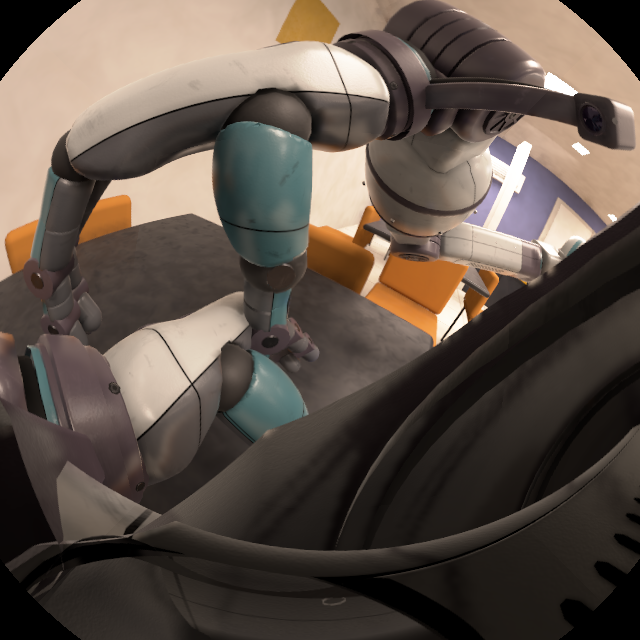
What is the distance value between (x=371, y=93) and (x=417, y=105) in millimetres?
26

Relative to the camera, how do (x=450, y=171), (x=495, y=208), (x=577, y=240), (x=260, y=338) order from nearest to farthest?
(x=260, y=338), (x=450, y=171), (x=577, y=240), (x=495, y=208)

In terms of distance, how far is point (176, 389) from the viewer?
0.064m

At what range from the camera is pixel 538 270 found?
0.403m

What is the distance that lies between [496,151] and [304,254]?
6.096 metres

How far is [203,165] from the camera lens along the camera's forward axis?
118.9cm

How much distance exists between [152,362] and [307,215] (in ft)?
0.240

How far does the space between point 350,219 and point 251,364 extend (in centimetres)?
475.2

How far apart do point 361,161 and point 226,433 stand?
412.0 cm

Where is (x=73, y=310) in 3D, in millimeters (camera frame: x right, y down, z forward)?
(-130, -5, 79)

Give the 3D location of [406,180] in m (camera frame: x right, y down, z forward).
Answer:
(0.075, -0.121, 0.175)

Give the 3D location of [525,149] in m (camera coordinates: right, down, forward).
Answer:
(3.295, -2.734, 2.129)

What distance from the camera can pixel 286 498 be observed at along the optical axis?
0.037m

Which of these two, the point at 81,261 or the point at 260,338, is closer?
the point at 260,338

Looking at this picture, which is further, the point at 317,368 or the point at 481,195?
the point at 317,368

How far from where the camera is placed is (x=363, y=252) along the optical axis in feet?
1.947

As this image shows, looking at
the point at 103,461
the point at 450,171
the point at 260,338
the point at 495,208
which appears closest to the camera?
the point at 103,461

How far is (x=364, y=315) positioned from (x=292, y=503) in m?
0.491

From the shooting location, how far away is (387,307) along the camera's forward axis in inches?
47.35

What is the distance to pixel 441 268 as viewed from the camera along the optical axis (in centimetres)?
119.3

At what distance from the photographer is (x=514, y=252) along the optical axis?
0.414 metres

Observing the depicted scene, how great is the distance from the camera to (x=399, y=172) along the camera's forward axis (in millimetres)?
173

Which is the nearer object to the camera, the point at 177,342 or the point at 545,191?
the point at 177,342
